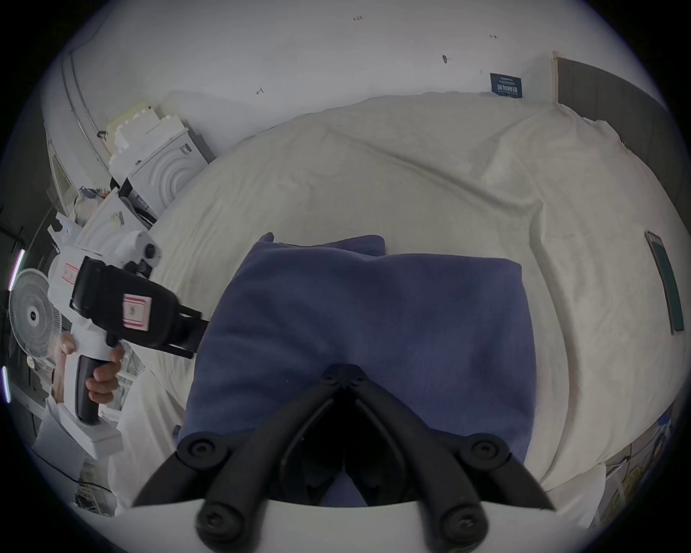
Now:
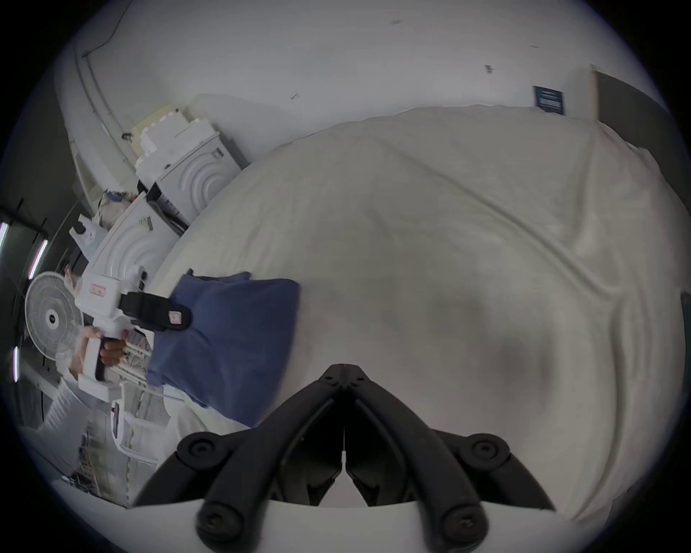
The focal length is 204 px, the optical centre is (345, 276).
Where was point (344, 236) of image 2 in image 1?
[272, 195]
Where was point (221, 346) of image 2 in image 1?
moved
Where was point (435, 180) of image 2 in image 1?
[356, 145]
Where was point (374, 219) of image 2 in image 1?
[297, 180]
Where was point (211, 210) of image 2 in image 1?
[178, 200]
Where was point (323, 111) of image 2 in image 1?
[285, 104]
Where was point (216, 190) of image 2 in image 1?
[184, 184]
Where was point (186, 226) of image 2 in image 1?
[154, 219]
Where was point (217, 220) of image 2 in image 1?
[182, 207]
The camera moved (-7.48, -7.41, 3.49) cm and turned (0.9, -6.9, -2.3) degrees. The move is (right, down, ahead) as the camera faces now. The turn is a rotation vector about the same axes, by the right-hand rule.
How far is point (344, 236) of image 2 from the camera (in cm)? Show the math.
In image 1: (272, 195)
Lens distortion: too large to triangulate
Estimated depth ~ 28.2 cm
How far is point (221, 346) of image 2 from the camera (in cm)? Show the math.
In image 1: it moved, so can't triangulate
Estimated depth ~ 20.5 cm
